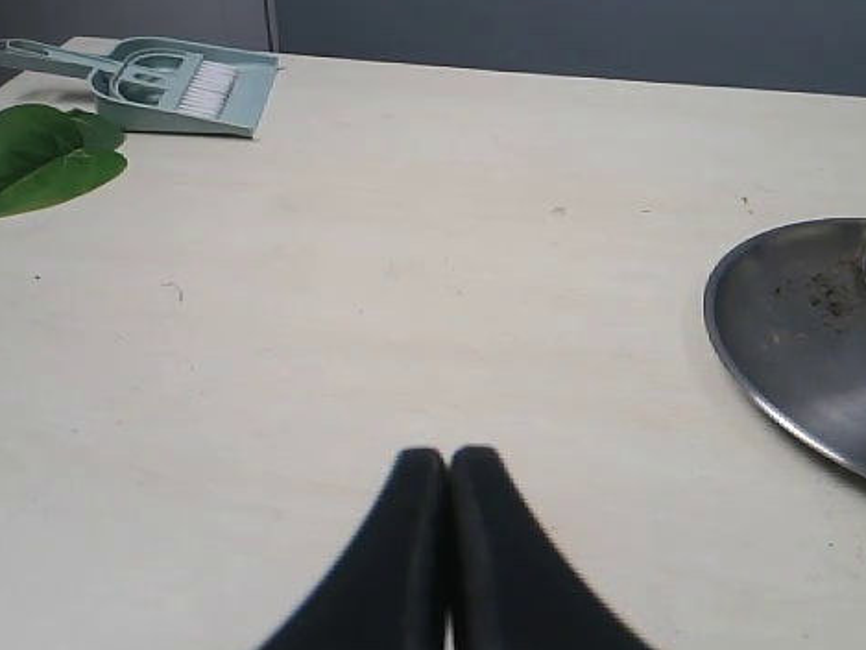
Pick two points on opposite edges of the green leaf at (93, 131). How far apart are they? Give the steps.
Actual span ≈ 3.4 cm
Opposite edges: (73, 121), (121, 145)
Span in pixels = √((121 - 73)² + (145 - 121)²) = 54 px
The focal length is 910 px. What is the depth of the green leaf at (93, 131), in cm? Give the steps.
Depth = focal length · actual span / span in pixels = 910 · 3.4 / 54 = 57.3 cm
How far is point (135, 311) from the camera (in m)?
0.437
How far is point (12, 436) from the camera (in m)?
0.368
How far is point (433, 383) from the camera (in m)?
0.397
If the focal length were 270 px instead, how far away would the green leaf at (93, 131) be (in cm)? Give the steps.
Depth = focal length · actual span / span in pixels = 270 · 3.4 / 54 = 17.0 cm
